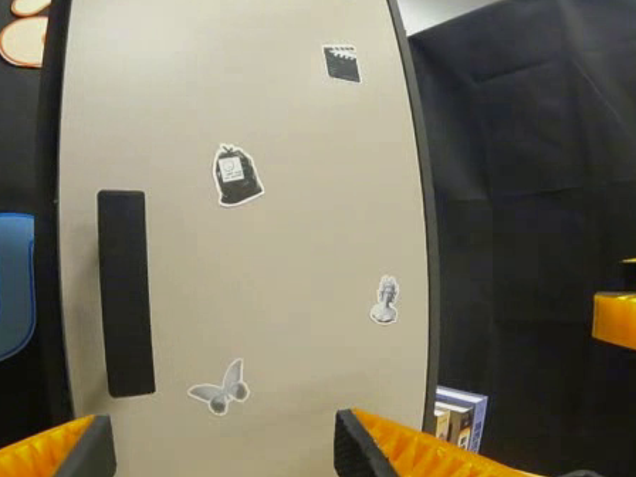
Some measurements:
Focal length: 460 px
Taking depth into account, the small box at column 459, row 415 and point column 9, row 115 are 95.2 centimetres apart.
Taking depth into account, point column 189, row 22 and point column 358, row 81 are 17.6 centimetres apart.
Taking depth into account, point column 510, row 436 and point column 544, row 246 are 66.5 centimetres apart.
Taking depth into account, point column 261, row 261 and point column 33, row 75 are 67.3 centimetres apart.
